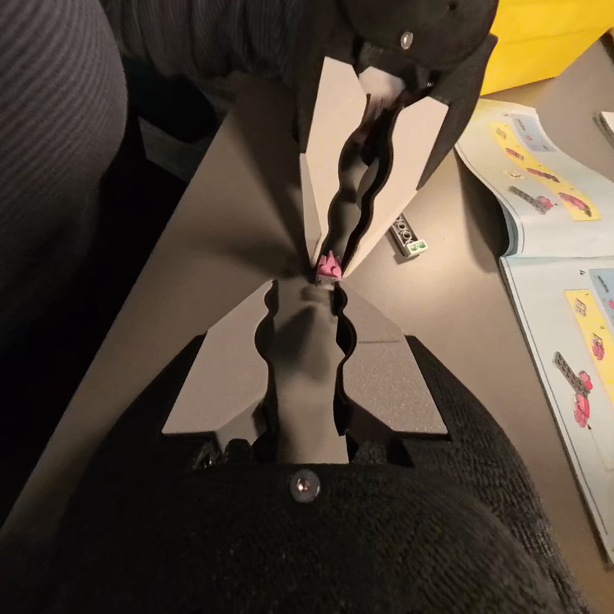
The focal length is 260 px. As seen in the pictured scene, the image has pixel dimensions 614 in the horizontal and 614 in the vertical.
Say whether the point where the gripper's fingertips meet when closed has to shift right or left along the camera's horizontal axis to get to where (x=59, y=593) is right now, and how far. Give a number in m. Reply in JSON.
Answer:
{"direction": "left", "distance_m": 0.039}

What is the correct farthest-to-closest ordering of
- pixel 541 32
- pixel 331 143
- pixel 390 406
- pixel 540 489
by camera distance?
pixel 541 32, pixel 540 489, pixel 331 143, pixel 390 406

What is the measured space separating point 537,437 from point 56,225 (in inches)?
13.31

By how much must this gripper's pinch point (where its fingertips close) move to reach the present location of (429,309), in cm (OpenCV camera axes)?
(8.5, 1.5, 2.6)

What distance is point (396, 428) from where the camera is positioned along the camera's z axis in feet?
0.210

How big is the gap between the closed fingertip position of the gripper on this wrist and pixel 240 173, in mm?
98

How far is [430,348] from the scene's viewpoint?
170 mm

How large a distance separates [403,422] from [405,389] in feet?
0.036

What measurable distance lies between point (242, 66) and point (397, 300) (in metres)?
0.233

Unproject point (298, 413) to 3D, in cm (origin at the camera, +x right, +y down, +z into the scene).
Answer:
(-0.4, 5.8, 14.2)

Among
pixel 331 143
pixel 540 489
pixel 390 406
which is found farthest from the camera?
pixel 540 489

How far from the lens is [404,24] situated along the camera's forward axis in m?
0.113

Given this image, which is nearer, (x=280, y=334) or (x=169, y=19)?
(x=280, y=334)

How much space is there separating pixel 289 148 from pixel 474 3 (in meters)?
0.123

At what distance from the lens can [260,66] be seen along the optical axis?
21.1cm

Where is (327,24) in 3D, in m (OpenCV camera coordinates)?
(0.009, -0.126, 0.115)

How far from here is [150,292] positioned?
145 millimetres

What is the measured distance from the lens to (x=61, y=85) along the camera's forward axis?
0.127 meters

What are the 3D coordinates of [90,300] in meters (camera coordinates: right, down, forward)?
(-0.196, -0.006, 0.234)

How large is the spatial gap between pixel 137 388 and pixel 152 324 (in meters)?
0.033

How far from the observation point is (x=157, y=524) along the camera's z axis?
45 millimetres

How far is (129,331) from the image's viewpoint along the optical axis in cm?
13.7

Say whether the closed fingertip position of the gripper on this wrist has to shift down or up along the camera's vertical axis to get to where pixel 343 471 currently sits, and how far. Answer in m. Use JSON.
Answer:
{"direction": "down", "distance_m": 0.047}

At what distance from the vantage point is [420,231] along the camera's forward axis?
0.653 feet

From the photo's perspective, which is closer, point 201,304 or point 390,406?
point 390,406

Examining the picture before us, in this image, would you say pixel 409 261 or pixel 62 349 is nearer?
pixel 409 261

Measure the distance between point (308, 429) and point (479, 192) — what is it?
0.240 m
